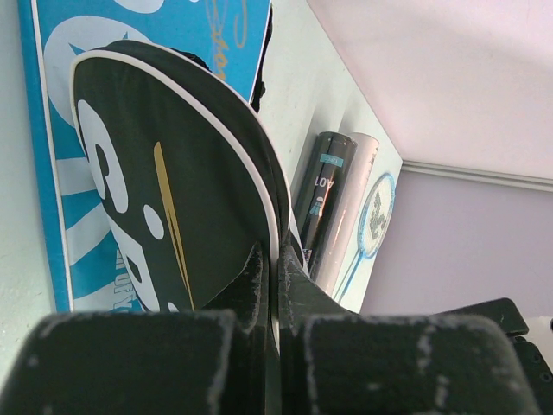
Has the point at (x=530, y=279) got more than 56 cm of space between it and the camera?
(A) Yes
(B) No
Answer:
(A) Yes
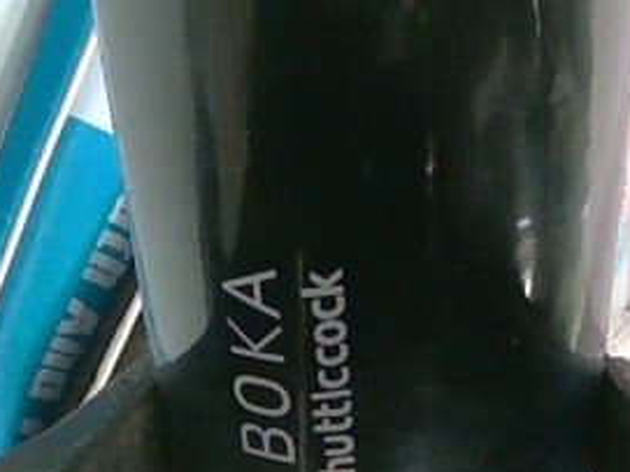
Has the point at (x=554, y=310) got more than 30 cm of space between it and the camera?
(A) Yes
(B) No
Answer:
(B) No
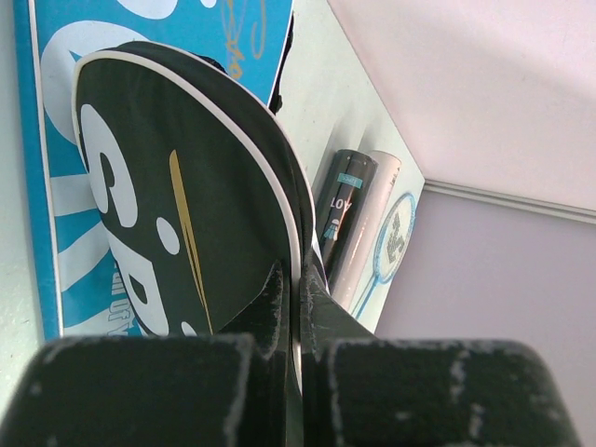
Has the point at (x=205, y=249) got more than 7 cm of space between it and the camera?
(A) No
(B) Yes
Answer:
(B) Yes
